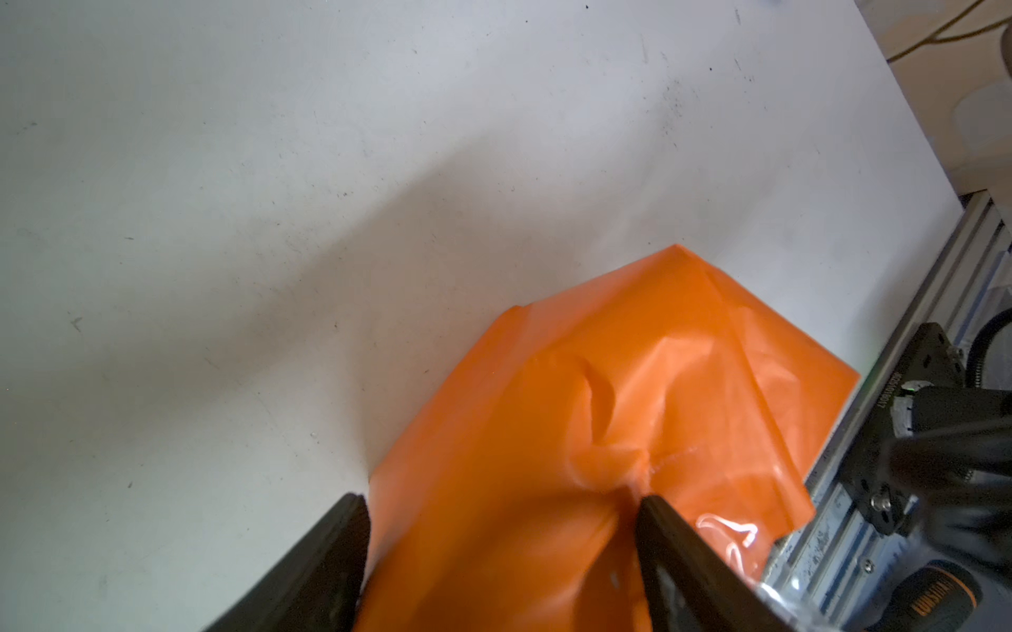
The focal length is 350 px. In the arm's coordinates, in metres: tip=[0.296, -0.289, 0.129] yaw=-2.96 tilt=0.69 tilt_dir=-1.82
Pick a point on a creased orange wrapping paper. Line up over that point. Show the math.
Creased orange wrapping paper: pixel (634, 387)
Spot straight below the gripper: (504, 514)
Offset right in the image ≈ 0.029 m
Offset up in the image ≈ 0.032 m
Image right, in the arm's axes = (cos(yaw), sin(yaw)) = (cos(-2.96), sin(-2.96)) = (-0.984, -0.181)
Image up, in the arm's axes = (-sin(yaw), cos(yaw)) = (0.181, -0.984)
Move = offset right × image right + offset up × image up = 0.029 × (-0.984, -0.181) + 0.032 × (0.181, -0.984) = (-0.023, -0.037) m
Goal = tip + move = (0.296, -0.289) + (-0.023, -0.037) = (0.273, -0.326) m
Distance to move = √((-0.023)² + (-0.037)²) = 0.044 m
Already lined up (within 0.02 m)? 0.044 ≥ 0.02, so no
